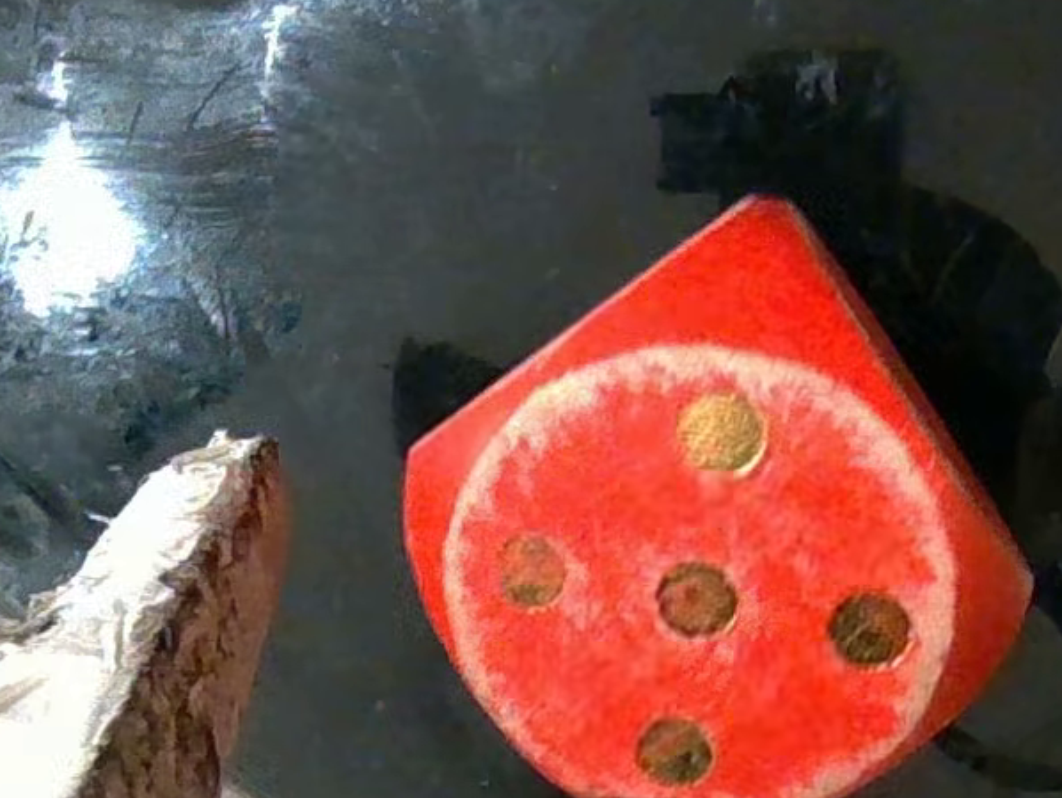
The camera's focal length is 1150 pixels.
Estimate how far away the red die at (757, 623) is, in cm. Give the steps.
True span ≈ 4.7 cm
Edges: (555, 340), (869, 778)
Apparent span = √((869 - 555)² + (778 - 340)²) = 539 px
Distance = focal length × true span / apparent span = 1150 × 4.7 / 539 = 10.0 cm
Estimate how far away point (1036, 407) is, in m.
0.138
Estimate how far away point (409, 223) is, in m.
0.142
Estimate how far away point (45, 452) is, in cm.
15.8
